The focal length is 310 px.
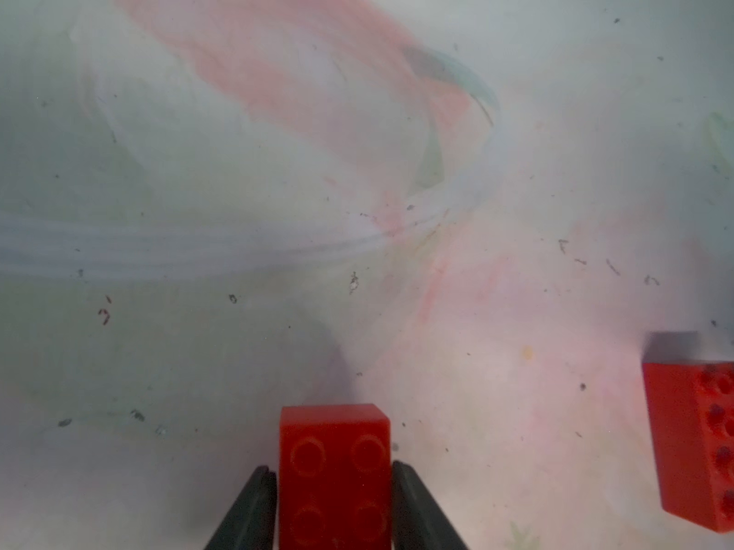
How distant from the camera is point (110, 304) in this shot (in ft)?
0.310

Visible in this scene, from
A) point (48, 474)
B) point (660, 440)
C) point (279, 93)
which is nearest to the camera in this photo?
point (48, 474)

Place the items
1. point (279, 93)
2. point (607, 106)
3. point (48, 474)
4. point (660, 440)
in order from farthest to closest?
point (607, 106), point (660, 440), point (279, 93), point (48, 474)

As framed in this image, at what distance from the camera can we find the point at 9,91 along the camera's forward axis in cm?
9.6

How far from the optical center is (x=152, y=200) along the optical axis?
0.343ft

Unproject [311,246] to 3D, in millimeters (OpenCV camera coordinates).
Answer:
(-23, -10, 120)

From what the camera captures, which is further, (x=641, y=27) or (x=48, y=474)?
(x=641, y=27)

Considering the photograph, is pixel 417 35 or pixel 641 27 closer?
pixel 417 35

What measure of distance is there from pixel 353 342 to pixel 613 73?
20.0 cm

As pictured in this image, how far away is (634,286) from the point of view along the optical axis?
16.9 centimetres

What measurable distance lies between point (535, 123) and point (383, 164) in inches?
3.37

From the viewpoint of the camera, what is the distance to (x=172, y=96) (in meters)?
0.113

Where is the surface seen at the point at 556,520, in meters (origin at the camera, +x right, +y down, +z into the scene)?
(0.078, 0.097, 0.133)

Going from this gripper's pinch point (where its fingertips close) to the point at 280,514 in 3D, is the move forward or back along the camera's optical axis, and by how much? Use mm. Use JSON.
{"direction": "back", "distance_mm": 18}

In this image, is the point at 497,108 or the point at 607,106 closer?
the point at 497,108

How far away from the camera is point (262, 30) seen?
0.129m

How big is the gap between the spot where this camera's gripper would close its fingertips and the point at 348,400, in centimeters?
2.6

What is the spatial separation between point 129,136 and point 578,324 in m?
0.202

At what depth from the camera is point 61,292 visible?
0.297 feet

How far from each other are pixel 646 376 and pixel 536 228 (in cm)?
8.4

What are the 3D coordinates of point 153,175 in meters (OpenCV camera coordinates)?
(-0.078, -0.034, 0.106)

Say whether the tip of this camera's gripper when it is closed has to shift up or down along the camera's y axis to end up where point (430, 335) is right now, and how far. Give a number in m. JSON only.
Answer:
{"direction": "up", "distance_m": 0.032}

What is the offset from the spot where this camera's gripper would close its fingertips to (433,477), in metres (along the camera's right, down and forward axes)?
(0.036, 0.018, 0.028)

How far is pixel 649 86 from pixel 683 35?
47 mm

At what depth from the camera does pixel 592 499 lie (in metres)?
0.141

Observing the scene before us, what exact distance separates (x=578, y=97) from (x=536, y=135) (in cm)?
3.7

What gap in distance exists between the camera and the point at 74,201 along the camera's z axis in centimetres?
9.7
